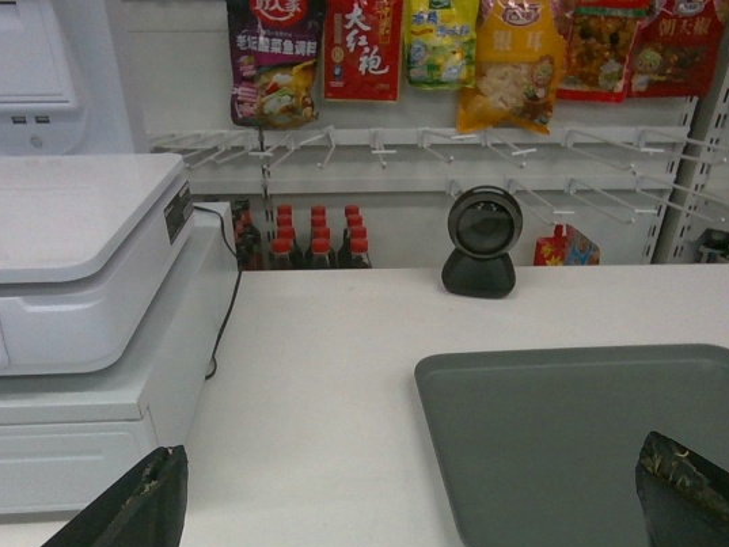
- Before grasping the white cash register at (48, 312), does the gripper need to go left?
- Yes
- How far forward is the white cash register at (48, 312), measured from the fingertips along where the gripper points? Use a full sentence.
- Looking down the gripper's axis, the fingertips are behind the white cash register at (48, 312) by 20 centimetres.
